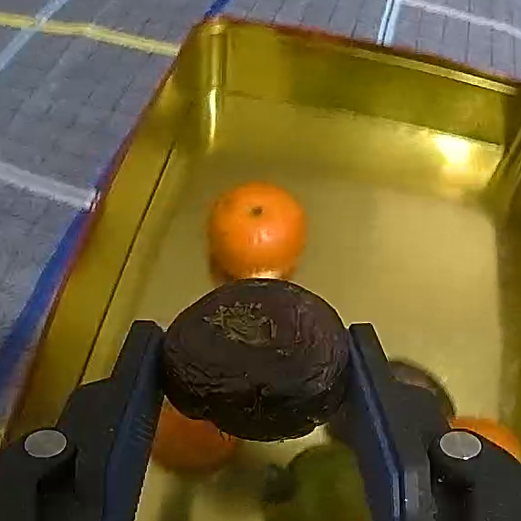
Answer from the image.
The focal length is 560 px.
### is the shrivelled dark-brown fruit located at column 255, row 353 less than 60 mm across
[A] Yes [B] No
A

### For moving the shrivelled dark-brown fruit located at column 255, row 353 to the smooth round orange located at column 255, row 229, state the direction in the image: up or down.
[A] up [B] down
A

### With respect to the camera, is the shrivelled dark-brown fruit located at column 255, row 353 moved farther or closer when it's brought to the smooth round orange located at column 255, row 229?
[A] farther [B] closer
A

